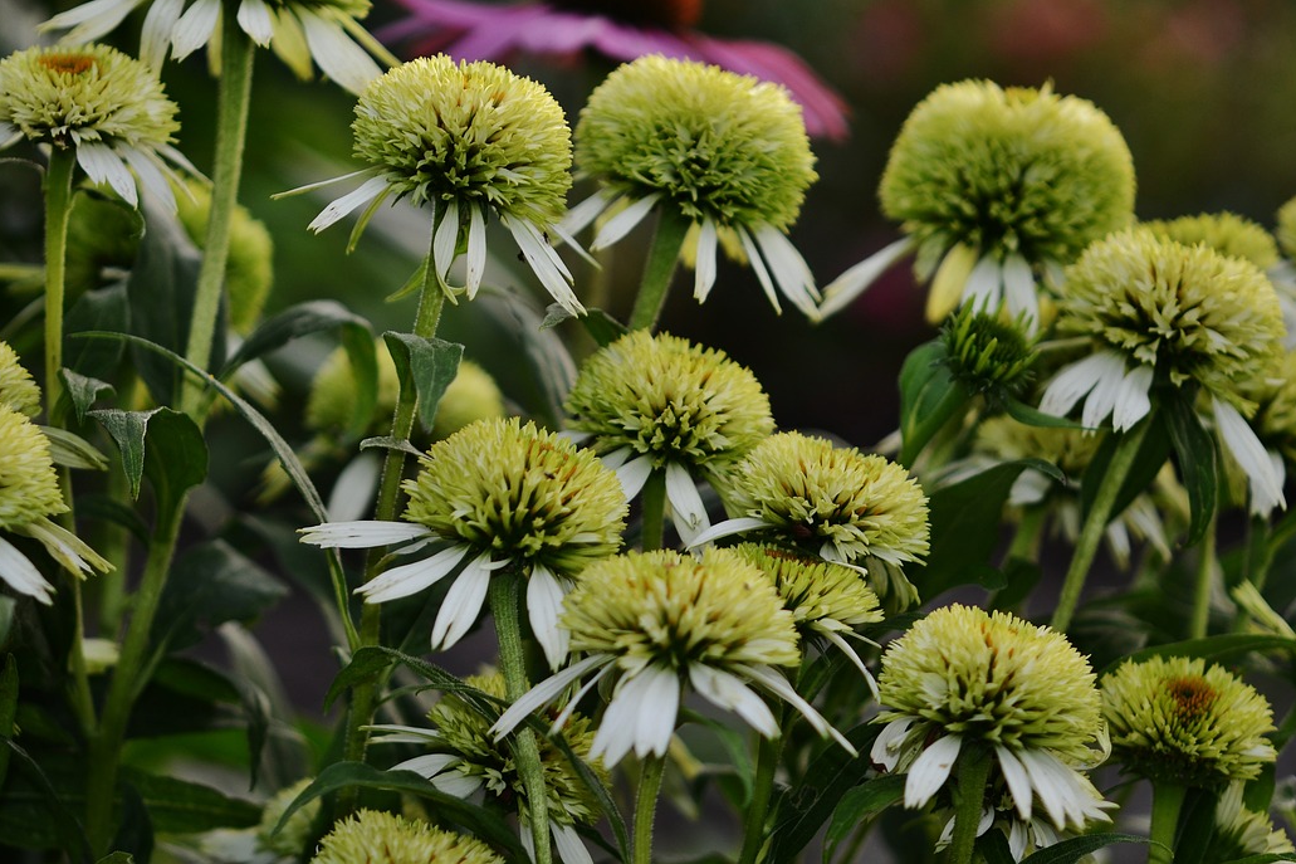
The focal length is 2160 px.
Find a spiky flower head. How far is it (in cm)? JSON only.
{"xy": [1008, 174], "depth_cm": 46.4}
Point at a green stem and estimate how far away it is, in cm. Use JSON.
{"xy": [220, 206], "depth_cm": 43.6}
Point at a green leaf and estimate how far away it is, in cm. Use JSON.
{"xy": [294, 328], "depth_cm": 43.8}
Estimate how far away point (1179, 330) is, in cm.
42.0
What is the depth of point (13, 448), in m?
0.37
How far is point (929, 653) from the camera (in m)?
0.37
